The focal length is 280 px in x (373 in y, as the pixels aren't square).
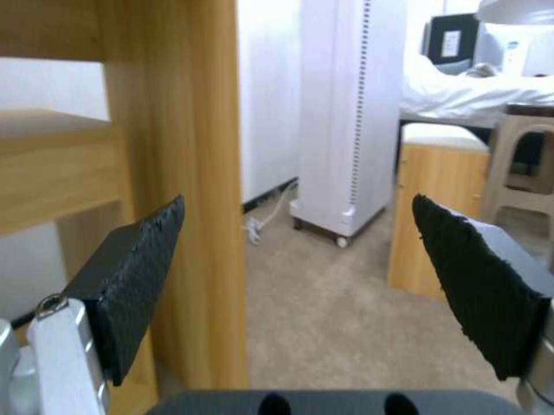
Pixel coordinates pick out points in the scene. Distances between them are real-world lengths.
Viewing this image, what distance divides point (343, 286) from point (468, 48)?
463.7 cm

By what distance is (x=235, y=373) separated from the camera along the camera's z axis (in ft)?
1.779

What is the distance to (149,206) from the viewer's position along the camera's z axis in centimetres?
59.4

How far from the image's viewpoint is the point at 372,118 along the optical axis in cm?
115.4

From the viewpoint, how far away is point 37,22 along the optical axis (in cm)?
49.4

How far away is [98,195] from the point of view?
16.99 inches

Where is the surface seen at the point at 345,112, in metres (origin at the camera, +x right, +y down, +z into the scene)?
(0.260, -0.273, 1.078)

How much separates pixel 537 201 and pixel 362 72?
106.5 centimetres

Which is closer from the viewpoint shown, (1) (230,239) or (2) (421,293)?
(1) (230,239)

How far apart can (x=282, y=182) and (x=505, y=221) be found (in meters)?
1.228

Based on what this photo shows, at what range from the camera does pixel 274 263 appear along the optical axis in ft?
3.708

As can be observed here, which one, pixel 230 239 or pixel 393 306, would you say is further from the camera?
pixel 393 306

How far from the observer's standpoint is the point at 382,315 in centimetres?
88.4

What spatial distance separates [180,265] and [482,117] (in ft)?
6.565

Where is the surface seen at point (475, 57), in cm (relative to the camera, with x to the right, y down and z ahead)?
(296.8, -168.7, 416.5)

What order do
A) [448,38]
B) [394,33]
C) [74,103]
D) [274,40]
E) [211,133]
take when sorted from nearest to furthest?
[211,133] < [74,103] < [394,33] < [274,40] < [448,38]

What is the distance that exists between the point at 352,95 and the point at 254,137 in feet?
1.936

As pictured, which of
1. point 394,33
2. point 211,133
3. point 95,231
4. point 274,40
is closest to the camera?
point 211,133

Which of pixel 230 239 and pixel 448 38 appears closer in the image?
pixel 230 239

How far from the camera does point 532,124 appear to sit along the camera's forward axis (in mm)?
1334

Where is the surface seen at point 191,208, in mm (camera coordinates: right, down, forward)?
(-158, 3, 505)

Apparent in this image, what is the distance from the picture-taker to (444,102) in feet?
6.178

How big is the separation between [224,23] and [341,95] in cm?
77.6
